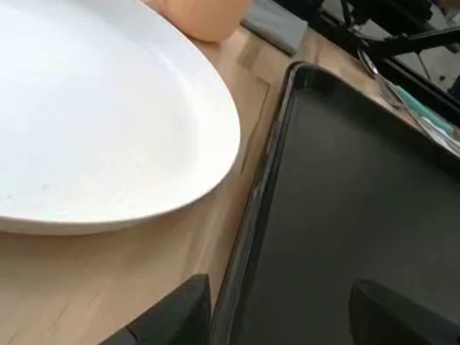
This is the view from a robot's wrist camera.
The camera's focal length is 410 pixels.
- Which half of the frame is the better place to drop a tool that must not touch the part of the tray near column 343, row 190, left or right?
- Left
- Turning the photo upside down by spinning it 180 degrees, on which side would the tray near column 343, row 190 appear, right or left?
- Left
